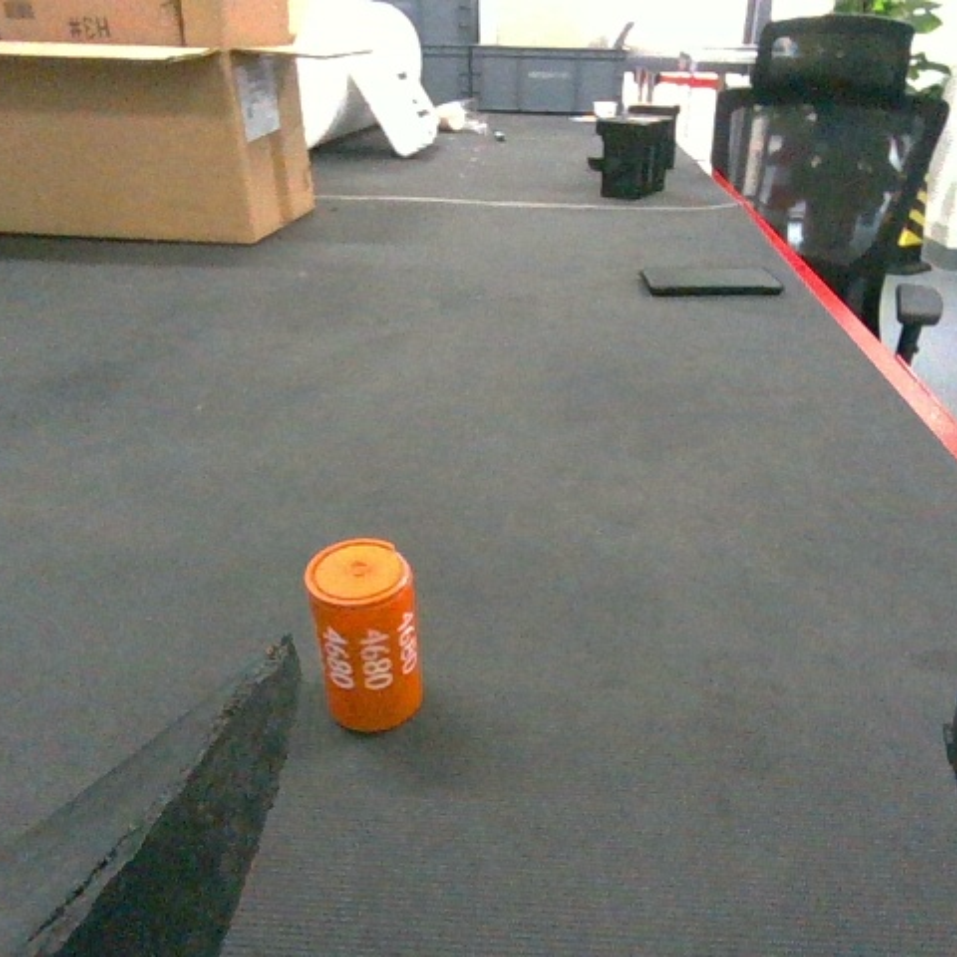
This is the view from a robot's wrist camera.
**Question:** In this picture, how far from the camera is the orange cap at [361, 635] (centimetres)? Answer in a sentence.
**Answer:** The range from the camera to the orange cap at [361, 635] is 34.1 centimetres.

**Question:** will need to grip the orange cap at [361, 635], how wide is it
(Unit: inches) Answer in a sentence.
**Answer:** The orange cap at [361, 635] is roughly 1.6 inches across.

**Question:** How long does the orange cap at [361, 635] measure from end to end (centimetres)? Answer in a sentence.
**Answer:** The span of the orange cap at [361, 635] along its longest direction is 9.2 centimetres.

